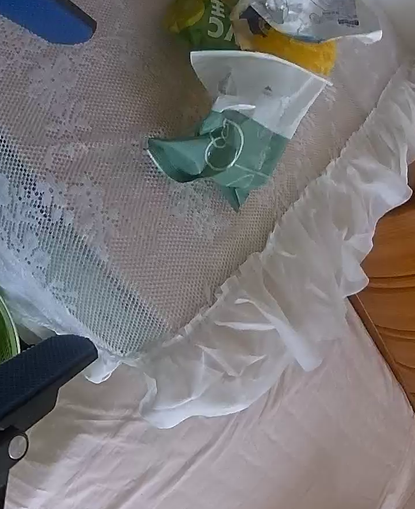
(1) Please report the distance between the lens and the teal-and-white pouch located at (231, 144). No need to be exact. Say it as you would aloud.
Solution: seven inches
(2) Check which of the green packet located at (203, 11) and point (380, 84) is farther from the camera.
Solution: point (380, 84)
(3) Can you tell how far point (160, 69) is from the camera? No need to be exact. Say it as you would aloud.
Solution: eight inches
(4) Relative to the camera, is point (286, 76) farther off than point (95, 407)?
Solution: no
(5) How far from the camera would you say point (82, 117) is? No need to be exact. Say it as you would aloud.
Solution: seven inches
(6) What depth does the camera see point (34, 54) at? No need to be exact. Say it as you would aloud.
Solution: seven inches
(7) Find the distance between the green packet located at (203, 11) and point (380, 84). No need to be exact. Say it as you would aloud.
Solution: eleven inches
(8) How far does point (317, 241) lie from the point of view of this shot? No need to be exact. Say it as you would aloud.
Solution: ten inches
